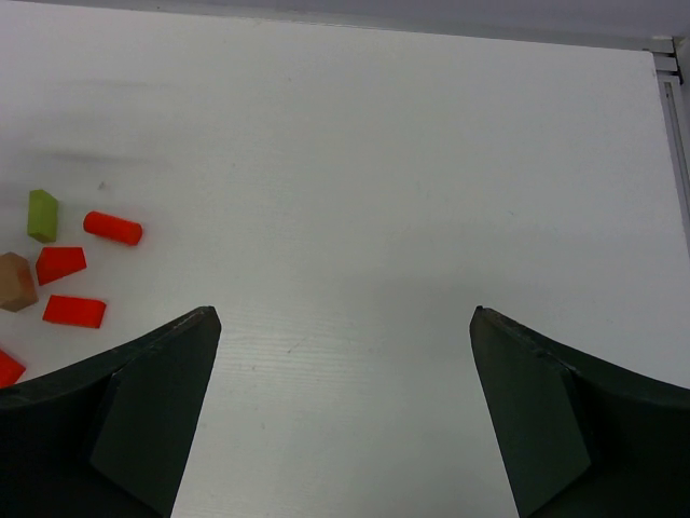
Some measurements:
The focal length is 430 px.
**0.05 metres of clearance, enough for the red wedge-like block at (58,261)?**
Yes.

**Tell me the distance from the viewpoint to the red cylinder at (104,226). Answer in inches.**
16.6 inches.

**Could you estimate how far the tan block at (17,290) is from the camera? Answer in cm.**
39.2 centimetres.

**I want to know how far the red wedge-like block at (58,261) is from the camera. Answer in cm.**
41.2 centimetres.

